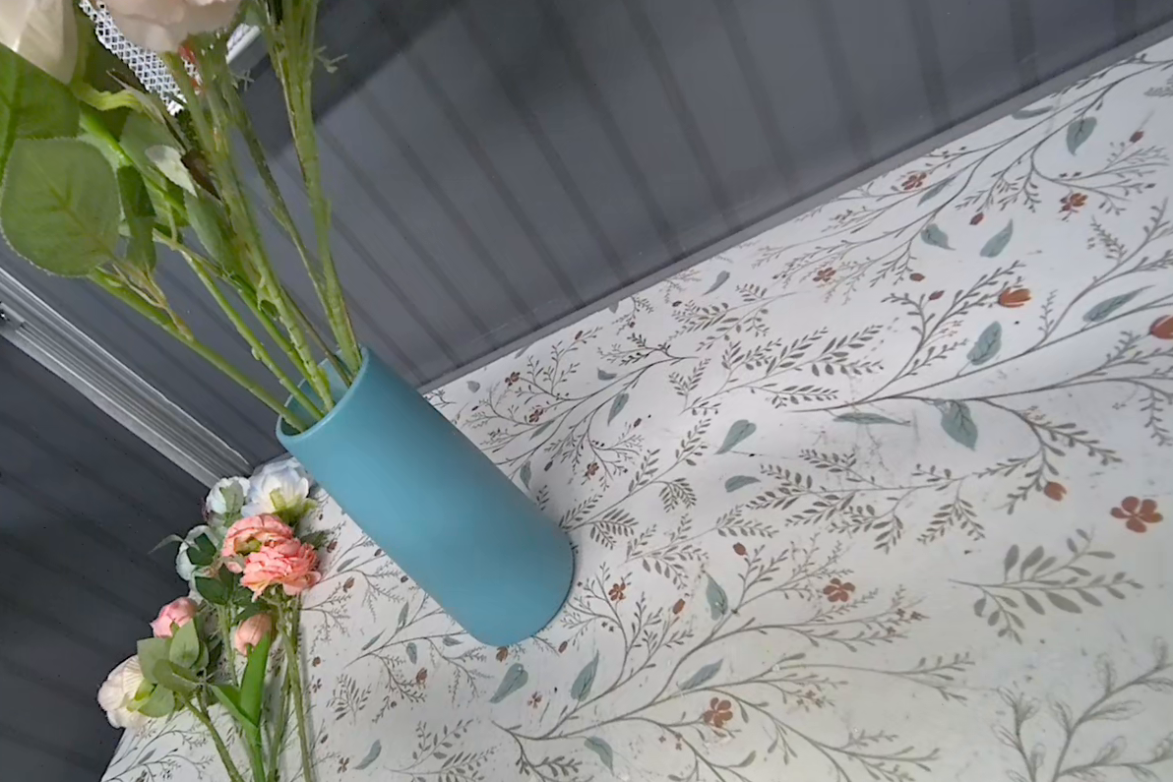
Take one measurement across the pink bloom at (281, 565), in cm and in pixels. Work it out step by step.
Real size ≈ 7.0 cm
Edges: (244, 567), (316, 565)
Size in pixels = √((316 − 244)² + (567 − 565)²) = 72 px
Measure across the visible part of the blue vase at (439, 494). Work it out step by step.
Real size ≈ 8.3 cm
Edges: (385, 551), (481, 451)
Size in pixels = √((481 − 385)² + (551 − 451)²) = 139 px
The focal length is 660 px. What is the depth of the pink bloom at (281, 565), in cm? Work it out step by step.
Distance from the camera = focal length × real size / size in pixels = 660 × 7.0 / 72 = 64.2 cm
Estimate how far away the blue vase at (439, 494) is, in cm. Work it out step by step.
Distance from the camera = focal length × real size / size in pixels = 660 × 8.3 / 139 = 39.4 cm
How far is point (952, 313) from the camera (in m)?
0.414
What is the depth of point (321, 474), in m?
0.377
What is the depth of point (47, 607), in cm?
78.4
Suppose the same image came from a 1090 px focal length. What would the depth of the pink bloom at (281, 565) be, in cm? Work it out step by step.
Distance from the camera = focal length × real size / size in pixels = 1090 × 7.0 / 72 = 106.0 cm
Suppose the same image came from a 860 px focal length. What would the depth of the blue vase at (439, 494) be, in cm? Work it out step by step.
Distance from the camera = focal length × real size / size in pixels = 860 × 8.3 / 139 = 51.4 cm
